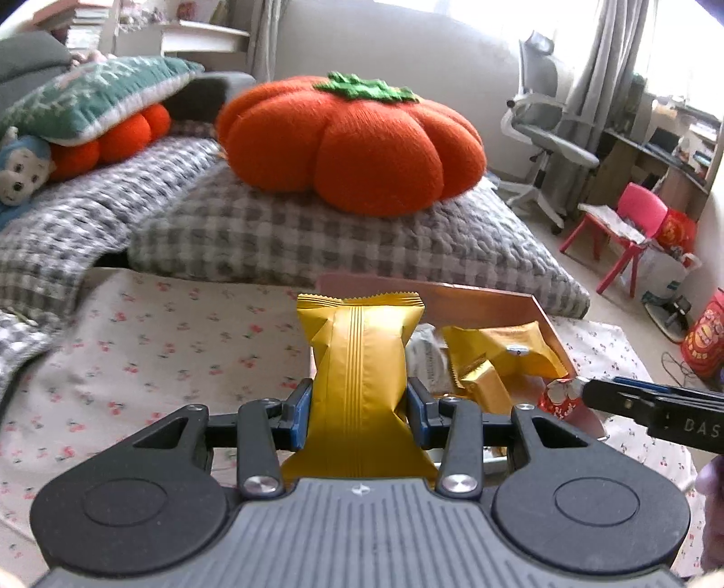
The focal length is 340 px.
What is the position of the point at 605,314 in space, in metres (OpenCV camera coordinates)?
(0.985, 0.027, 1.085)

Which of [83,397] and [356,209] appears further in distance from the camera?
[356,209]

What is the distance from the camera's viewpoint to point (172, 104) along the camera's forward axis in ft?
1.853

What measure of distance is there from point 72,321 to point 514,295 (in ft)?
1.611

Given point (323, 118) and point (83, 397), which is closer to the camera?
point (83, 397)

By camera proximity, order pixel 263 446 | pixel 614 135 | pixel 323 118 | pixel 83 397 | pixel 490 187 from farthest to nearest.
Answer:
pixel 614 135
pixel 490 187
pixel 323 118
pixel 83 397
pixel 263 446

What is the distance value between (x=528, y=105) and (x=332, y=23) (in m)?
1.217

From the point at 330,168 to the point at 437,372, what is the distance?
219 millimetres

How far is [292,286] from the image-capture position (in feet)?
1.226

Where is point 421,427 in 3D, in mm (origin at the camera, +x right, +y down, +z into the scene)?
(20, 37, 99)

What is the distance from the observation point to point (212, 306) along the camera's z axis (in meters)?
0.330

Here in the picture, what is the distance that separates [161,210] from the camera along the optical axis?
348 millimetres

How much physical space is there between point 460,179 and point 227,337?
313mm

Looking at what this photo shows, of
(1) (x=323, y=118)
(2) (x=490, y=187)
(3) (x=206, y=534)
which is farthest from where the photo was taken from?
(2) (x=490, y=187)

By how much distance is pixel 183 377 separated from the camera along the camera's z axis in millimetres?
261

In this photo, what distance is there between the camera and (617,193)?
1.663 m

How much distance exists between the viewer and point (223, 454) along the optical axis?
8.60 inches

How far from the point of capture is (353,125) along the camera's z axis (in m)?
0.310

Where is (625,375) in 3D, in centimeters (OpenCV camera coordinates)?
(36.7, 9.4, 35.0)

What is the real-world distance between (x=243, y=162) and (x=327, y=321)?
0.906ft

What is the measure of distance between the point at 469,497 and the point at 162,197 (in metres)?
0.538

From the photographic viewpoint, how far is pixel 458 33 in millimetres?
1479

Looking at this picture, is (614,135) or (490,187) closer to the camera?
(490,187)
